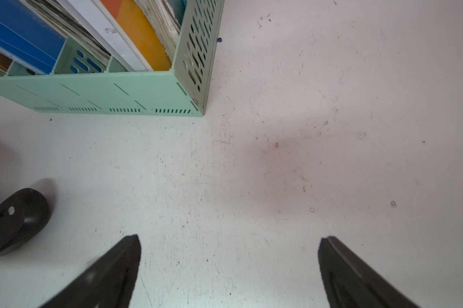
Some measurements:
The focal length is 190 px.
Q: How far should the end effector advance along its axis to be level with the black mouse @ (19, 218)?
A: Around 10.8 cm to go.
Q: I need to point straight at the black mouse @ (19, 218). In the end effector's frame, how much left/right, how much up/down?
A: It's 27.7 cm left and 10.2 cm down.
